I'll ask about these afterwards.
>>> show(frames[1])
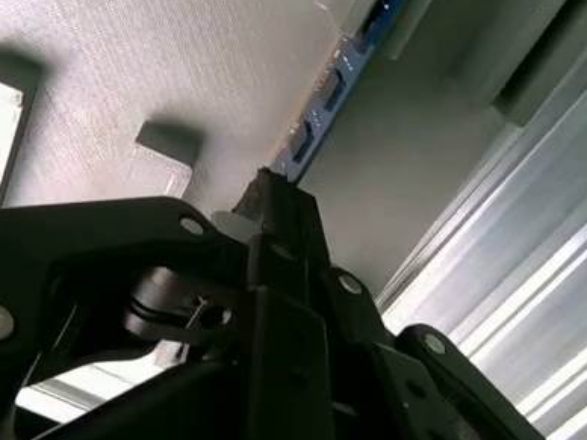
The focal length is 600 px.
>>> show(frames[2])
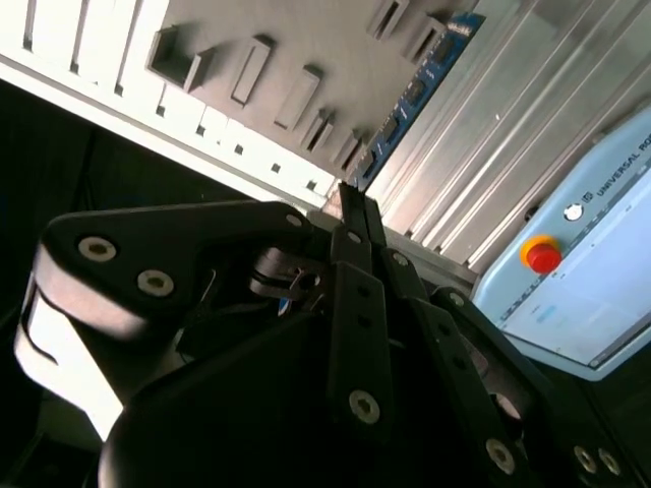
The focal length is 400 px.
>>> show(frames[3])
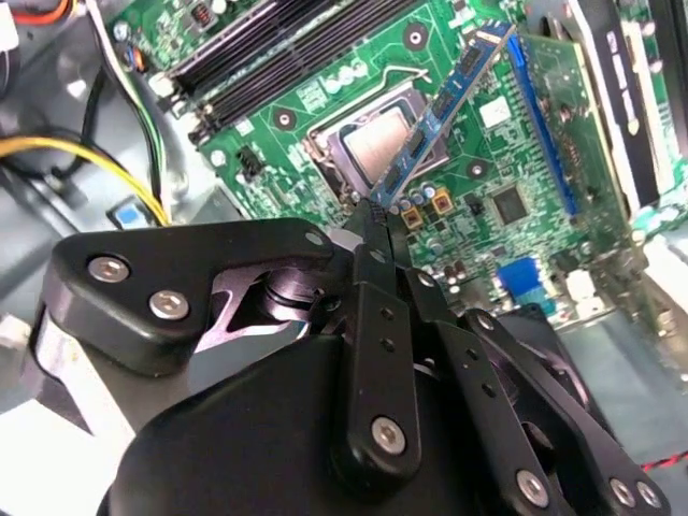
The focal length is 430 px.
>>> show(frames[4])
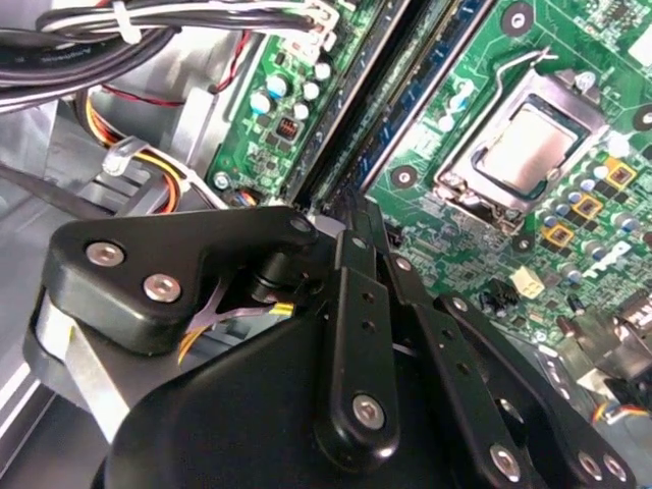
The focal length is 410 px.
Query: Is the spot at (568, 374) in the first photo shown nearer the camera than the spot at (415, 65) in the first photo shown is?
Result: No
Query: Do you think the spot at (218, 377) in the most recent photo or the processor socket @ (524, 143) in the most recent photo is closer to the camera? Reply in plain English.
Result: Depth-wise, of the spot at (218, 377) in the most recent photo and the processor socket @ (524, 143) in the most recent photo, the nearer is the spot at (218, 377) in the most recent photo.
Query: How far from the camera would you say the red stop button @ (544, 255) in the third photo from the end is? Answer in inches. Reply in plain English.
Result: The z-distance from the camera to the red stop button @ (544, 255) in the third photo from the end is 14.9 inches.
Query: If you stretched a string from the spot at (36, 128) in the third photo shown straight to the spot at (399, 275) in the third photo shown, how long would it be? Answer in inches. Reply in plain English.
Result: Straight-line distance, the spot at (36, 128) in the third photo shown to the spot at (399, 275) in the third photo shown: 9.1 inches.
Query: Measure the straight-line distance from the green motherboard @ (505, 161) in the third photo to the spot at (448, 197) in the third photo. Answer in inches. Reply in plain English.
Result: The green motherboard @ (505, 161) in the third photo and the spot at (448, 197) in the third photo are 1.4 inches apart.
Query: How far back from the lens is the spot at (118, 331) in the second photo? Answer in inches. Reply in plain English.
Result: Looking through the camera, the spot at (118, 331) in the second photo is about 2.8 inches away.
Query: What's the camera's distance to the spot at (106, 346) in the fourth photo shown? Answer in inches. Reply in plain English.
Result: Measured from the camera, the spot at (106, 346) in the fourth photo shown is 2.8 inches away.
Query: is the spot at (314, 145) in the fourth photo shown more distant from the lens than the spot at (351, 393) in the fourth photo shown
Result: Yes
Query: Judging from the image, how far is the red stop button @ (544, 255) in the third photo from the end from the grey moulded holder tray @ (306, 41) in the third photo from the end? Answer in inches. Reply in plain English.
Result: The straight-line distance between the red stop button @ (544, 255) in the third photo from the end and the grey moulded holder tray @ (306, 41) in the third photo from the end is 11.4 inches.
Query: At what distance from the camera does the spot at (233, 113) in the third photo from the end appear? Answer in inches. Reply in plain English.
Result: Along the camera's viewing axis, the spot at (233, 113) in the third photo from the end is 14.4 inches out.
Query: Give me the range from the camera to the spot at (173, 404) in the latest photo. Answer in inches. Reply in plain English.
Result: Relative to the camera, the spot at (173, 404) in the latest photo sits at a depth of 2.3 inches.
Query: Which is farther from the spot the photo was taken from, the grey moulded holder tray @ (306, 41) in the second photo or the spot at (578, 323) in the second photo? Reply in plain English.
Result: Comparing how far the grey moulded holder tray @ (306, 41) in the second photo and the spot at (578, 323) in the second photo are from the camera, the farther is the spot at (578, 323) in the second photo.
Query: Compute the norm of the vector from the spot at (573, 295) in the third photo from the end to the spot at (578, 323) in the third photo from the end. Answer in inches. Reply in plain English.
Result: The spot at (578, 323) in the third photo from the end lies at a distance from the spot at (573, 295) in the third photo from the end of about 1.8 inches.
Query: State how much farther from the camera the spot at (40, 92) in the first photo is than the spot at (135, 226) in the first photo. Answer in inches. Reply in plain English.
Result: How much farther the spot at (40, 92) in the first photo is than the spot at (135, 226) in the first photo from the camera: 2.2 inches.
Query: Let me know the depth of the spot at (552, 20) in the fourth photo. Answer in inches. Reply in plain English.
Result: Looking through the camera, the spot at (552, 20) in the fourth photo is about 6.0 inches away.
